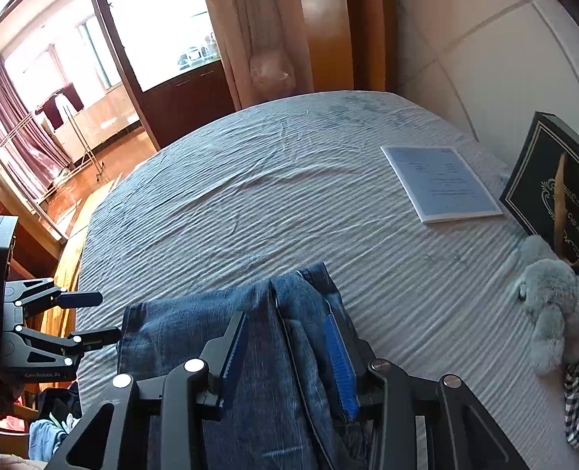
Question: camera to the point at x=289, y=81 distance pls
Answer: 1.160 m

Question: Could you work out the distance between the point at x=289, y=81 and the point at x=374, y=348?
Answer: 1.340 m

Question: Find the depth of the point at x=374, y=348.
Answer: 0.219 m

Question: What's the camera depth reading for the point at x=102, y=214?
Answer: 0.456 m

Question: Which is nearer in depth, the point at x=275, y=319 or the point at x=106, y=261?
Answer: The point at x=275, y=319

Question: From where the camera sits, does the point at x=422, y=181 lie nearer than the point at x=177, y=109?
Answer: Yep

Question: How far is the point at x=177, y=109 to the point at x=275, y=319?
Answer: 1.590 m

